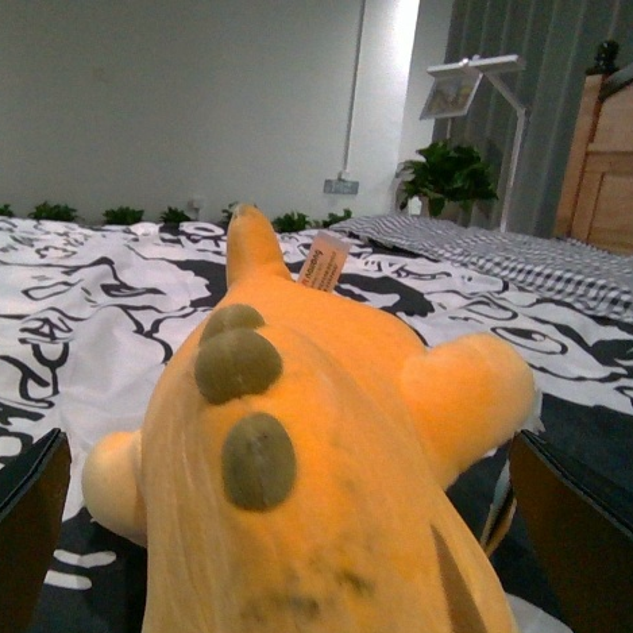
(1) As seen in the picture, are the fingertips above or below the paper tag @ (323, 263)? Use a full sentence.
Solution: In the picture, the fingertips are below the paper tag @ (323, 263).
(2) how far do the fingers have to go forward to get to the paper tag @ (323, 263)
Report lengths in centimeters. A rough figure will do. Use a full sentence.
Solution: Along the gripper's pointing direction, the paper tag @ (323, 263) lies ahead of the fingertips by 20 cm.
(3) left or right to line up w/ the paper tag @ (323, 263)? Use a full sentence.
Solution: With the gripper as reference, the paper tag @ (323, 263) sits to the right.
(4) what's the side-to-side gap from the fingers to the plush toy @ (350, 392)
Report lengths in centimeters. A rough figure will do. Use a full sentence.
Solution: The horizontal offset in the image from the tool tip to the plush toy @ (350, 392) is 2 cm to the right.
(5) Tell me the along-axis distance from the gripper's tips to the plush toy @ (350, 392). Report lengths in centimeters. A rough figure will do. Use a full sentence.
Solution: The gripper's remaining advance to be level with the plush toy @ (350, 392) is 4 cm.
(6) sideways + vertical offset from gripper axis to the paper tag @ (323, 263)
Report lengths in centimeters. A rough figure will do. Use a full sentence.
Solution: Move the gripper 4 cm to the right and 5 cm down.
